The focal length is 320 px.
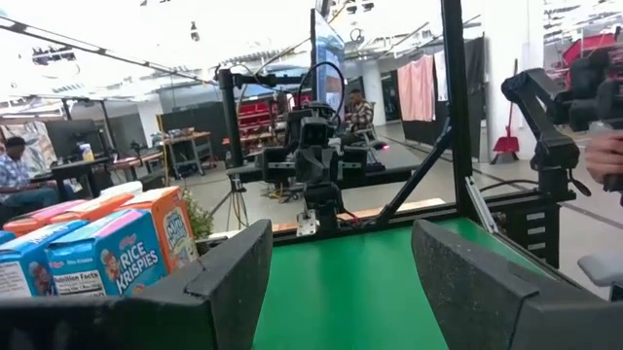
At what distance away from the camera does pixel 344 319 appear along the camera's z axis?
1.652 feet

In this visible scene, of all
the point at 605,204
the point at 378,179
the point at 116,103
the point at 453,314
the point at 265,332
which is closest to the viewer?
the point at 453,314

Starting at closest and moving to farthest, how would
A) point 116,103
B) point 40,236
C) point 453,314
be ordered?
1. point 453,314
2. point 40,236
3. point 116,103

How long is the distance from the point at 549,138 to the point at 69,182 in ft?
15.37

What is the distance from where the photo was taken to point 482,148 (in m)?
4.75

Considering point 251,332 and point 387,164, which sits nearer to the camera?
point 251,332

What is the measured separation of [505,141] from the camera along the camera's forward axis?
4.31 meters

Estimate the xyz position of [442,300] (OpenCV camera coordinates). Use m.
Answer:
(0.035, 0.034, 0.086)

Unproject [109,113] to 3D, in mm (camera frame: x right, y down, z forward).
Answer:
(-3283, -1041, 5014)

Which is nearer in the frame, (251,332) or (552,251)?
(251,332)

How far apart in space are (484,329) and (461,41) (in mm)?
808

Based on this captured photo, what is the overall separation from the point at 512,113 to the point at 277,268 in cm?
460.9

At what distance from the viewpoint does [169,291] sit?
6.0 cm

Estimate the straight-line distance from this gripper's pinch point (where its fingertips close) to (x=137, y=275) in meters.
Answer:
0.24

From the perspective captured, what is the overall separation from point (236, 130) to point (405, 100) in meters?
5.04

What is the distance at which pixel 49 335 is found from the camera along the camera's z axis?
3.7 cm

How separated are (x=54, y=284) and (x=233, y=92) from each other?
1.13 m

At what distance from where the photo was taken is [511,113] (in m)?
4.24

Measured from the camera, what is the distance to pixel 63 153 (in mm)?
3746

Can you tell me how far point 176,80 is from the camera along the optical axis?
5.22 meters

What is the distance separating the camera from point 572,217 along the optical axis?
257.3 cm

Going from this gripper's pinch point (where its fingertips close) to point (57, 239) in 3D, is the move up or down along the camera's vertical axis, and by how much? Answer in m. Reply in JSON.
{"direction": "down", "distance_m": 0.027}

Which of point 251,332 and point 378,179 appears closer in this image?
point 251,332

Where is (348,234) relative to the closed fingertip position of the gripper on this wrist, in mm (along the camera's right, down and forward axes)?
(80, 128, 710)

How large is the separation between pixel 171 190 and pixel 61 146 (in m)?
4.42

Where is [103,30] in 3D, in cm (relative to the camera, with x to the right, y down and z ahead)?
(-261.0, -183.0, 386.8)

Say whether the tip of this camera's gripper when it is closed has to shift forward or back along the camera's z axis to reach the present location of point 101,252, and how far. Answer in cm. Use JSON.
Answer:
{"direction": "forward", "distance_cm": 12.5}
